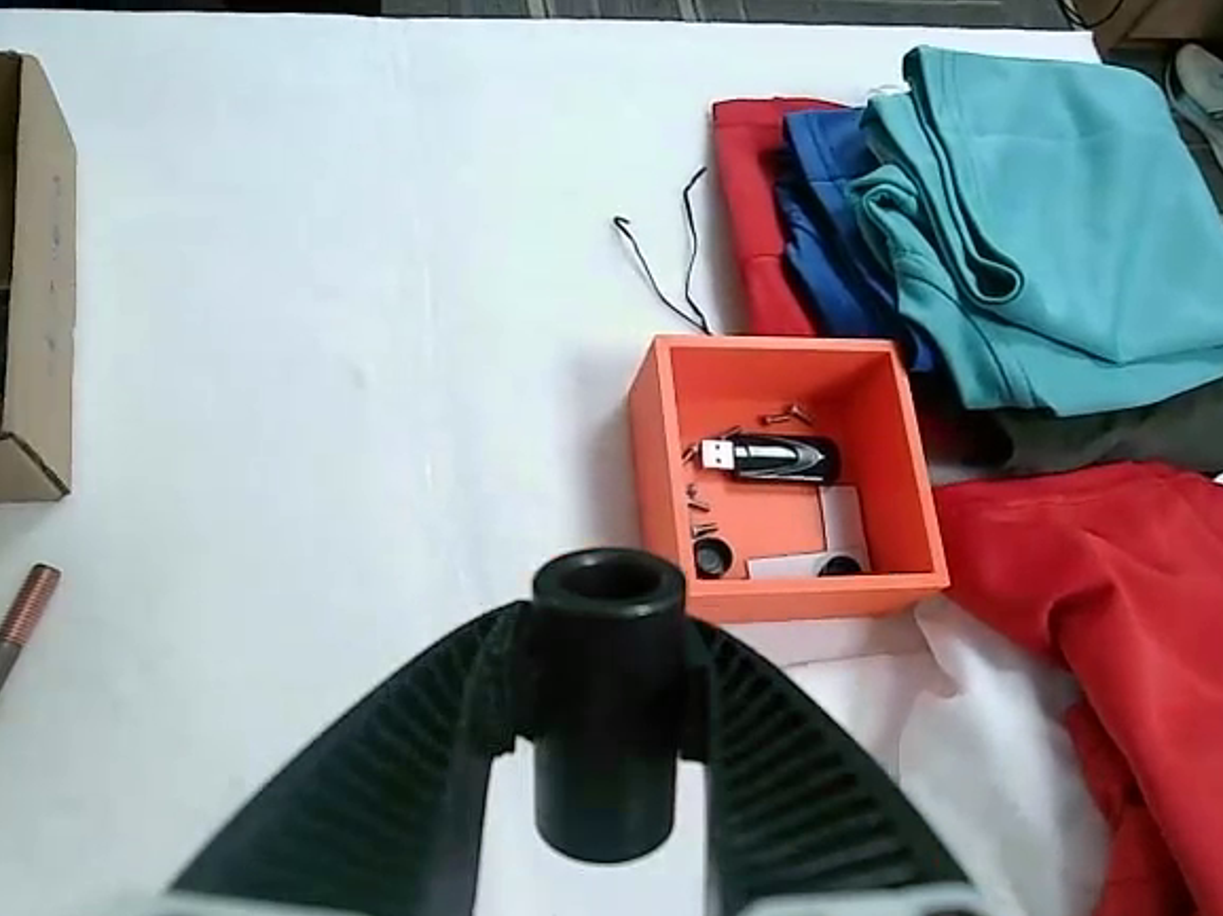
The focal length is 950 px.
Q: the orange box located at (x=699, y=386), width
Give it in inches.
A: about 4.3 in
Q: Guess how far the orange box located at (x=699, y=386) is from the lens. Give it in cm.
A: about 38.3 cm
